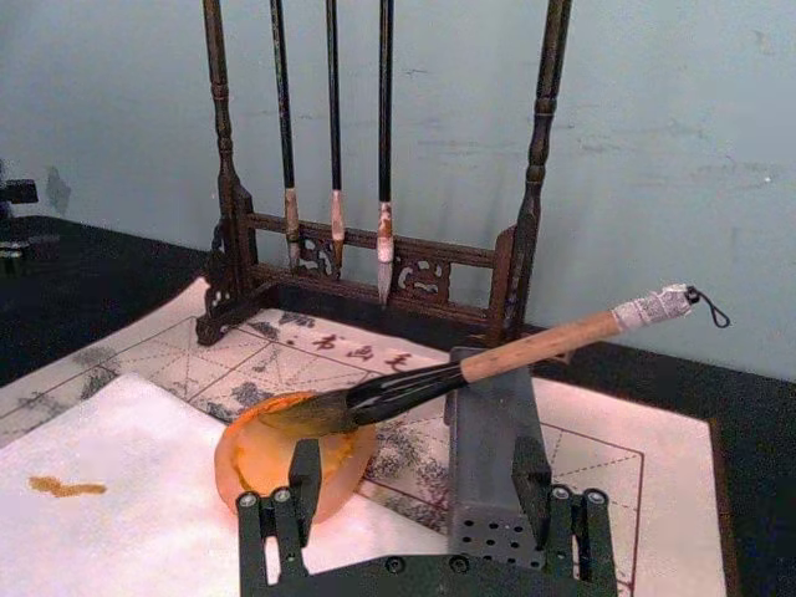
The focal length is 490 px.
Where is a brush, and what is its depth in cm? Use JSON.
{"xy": [338, 411], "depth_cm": 26.6}
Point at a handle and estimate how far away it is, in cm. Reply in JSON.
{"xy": [669, 304], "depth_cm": 21.9}
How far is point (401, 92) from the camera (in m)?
0.445
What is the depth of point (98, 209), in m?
0.724
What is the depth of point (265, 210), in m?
0.569
